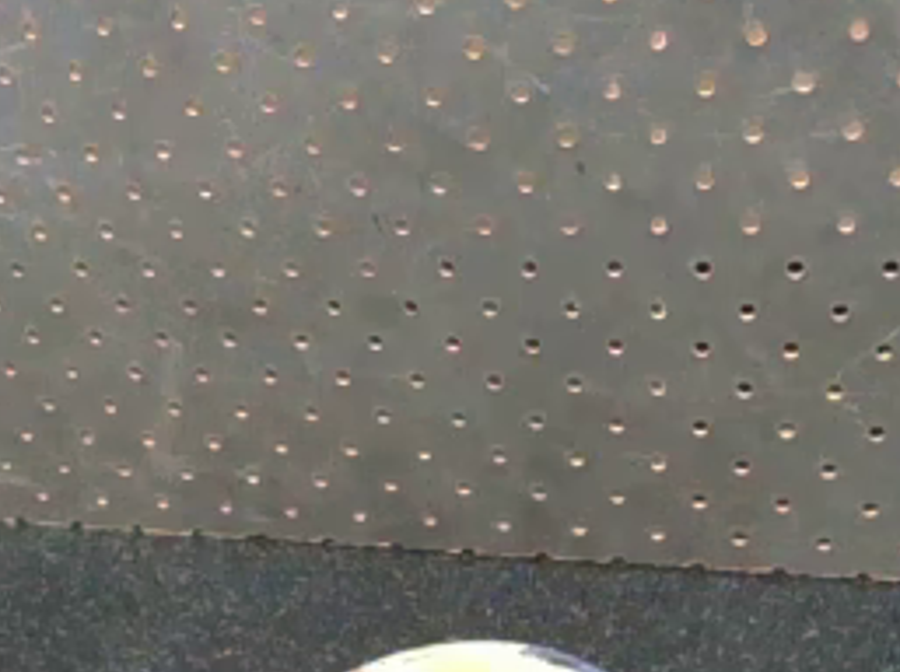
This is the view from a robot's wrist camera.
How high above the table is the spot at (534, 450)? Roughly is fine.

Its height is 4 centimetres.

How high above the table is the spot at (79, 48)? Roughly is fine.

It's 18 centimetres up.

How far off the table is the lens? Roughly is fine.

The camera is at 25 centimetres.

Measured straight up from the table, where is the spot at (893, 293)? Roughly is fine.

Its height is 10 centimetres.

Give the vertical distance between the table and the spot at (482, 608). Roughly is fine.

Its height is 0 centimetres.

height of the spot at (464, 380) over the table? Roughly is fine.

It's 7 centimetres up.

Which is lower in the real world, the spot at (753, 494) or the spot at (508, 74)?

The spot at (753, 494) is lower.

